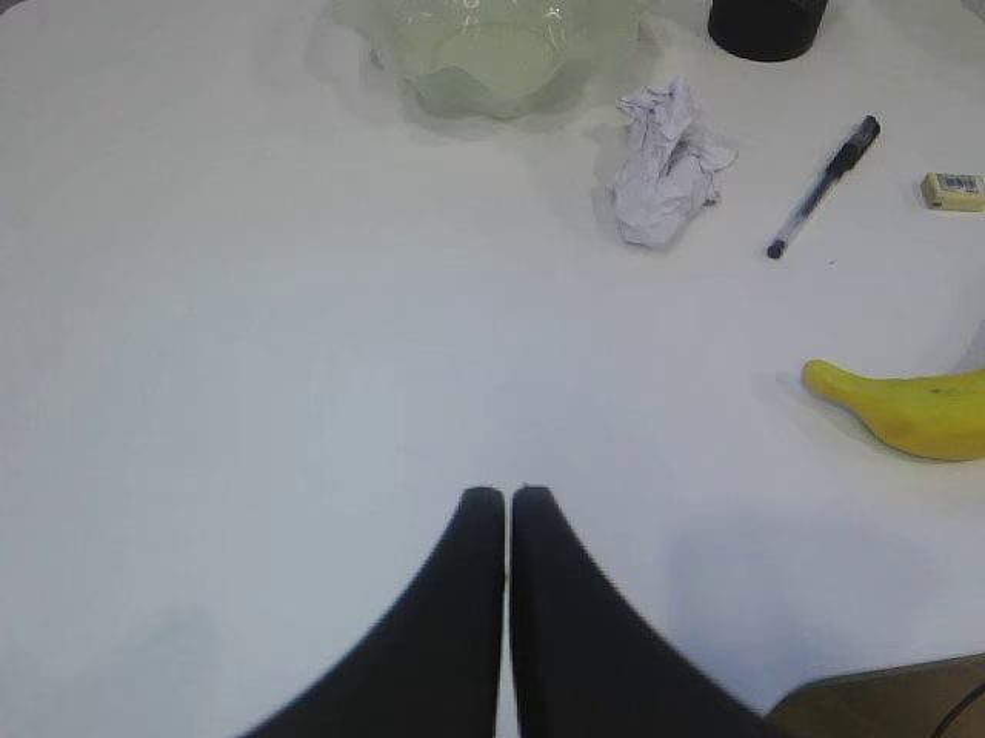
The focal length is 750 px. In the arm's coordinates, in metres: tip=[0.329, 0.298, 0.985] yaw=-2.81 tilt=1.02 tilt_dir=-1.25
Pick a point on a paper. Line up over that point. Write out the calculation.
Paper: pixel (665, 168)
Going straight down, the gripper lands: below the image
Offset right in the image ≈ 0.103 m
Offset up in the image ≈ 0.317 m
Image right, in the arm's axes = (cos(yaw), sin(yaw)) = (cos(-2.81), sin(-2.81)) = (-0.946, -0.326)
Image up, in the arm's axes = (-sin(yaw), cos(yaw)) = (0.326, -0.946)
Move = offset right × image right + offset up × image up = 0.103 × (-0.946, -0.326) + 0.317 × (0.326, -0.946) = (0.006, -0.333) m
Target = tip + move = (0.329, 0.298) + (0.006, -0.333) = (0.335, -0.035) m
Distance to move = √(0.006² + (-0.333)²) = 0.333 m
Lined up already (within 0.02 m)? 0.333 ≥ 0.02, so no
